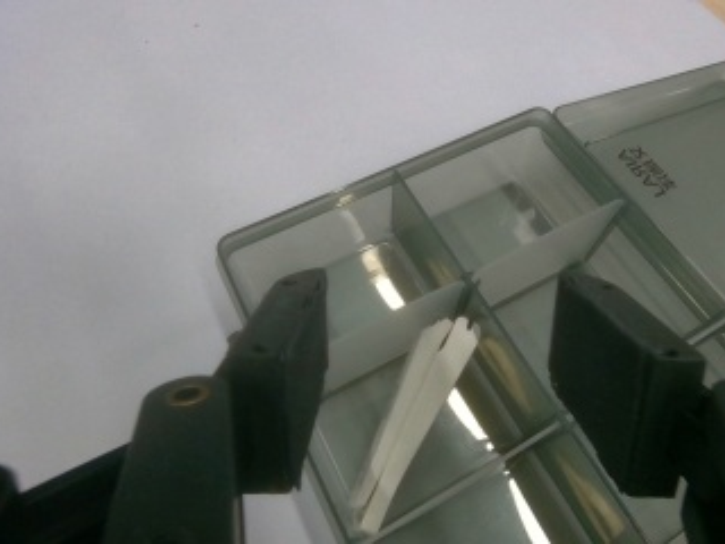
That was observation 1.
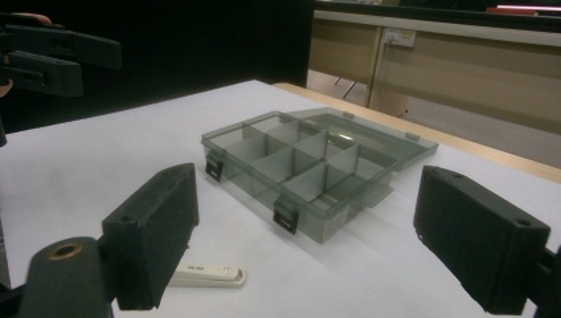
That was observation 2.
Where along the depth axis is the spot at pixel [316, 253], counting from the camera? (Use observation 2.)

Around 30.1 cm

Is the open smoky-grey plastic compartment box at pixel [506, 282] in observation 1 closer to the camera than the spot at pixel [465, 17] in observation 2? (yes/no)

Yes

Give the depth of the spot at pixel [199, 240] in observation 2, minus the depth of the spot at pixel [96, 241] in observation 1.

9.8 cm

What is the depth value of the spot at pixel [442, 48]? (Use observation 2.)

Around 110.5 cm

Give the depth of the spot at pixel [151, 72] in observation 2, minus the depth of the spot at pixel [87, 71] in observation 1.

37.8 cm

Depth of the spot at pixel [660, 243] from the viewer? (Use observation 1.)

Around 16.2 cm

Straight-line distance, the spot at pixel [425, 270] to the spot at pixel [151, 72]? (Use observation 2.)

Around 63.1 cm

